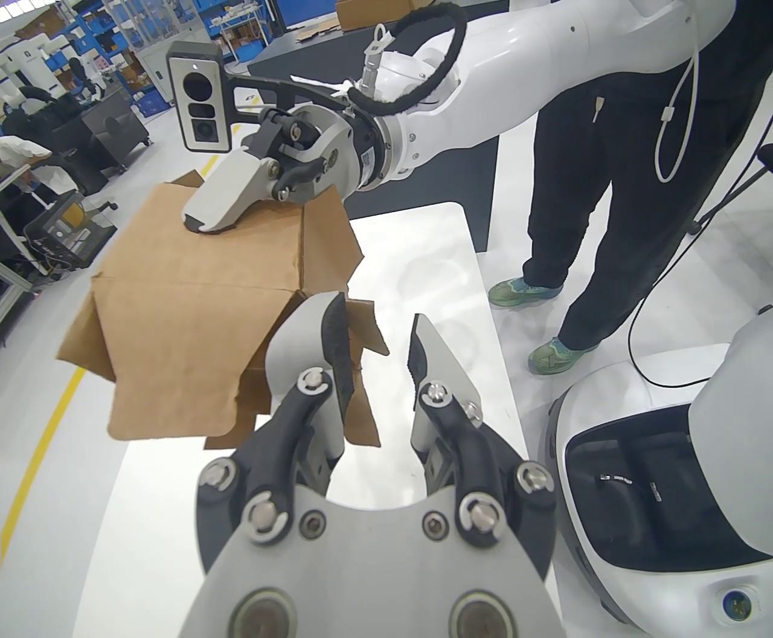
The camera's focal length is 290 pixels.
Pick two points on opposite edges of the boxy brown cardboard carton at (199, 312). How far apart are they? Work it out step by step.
Physical size ≈ 13.3 cm
Edge pixels: (119, 439), (271, 202)
Size in the image = √((271 - 119)² + (439 - 202)²) = 282 px
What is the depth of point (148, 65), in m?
3.864
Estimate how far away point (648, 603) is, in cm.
45.3
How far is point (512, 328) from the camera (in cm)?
113.9
